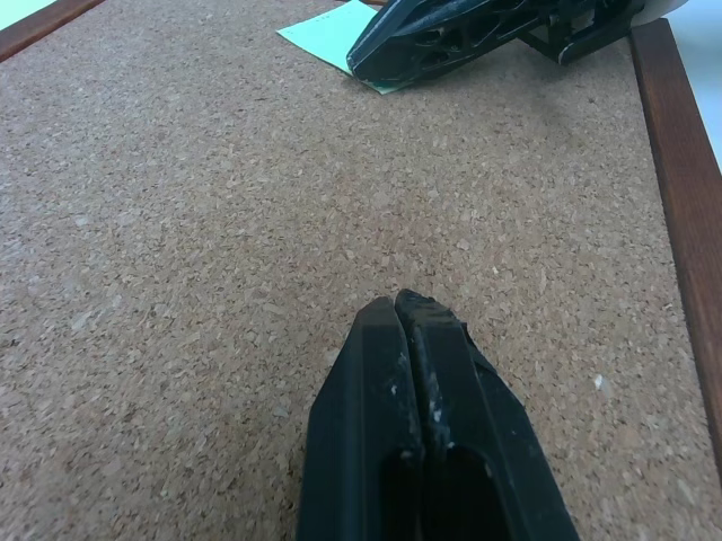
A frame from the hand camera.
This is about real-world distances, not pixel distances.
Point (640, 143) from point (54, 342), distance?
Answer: 0.181 m
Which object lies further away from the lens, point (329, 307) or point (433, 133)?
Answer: point (433, 133)
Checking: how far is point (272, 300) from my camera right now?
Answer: 0.109 m
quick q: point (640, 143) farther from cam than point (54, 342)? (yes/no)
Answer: yes
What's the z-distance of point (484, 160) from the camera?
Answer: 0.143 m
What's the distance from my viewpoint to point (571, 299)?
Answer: 0.109 m
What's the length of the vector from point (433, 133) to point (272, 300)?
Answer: 0.084 m
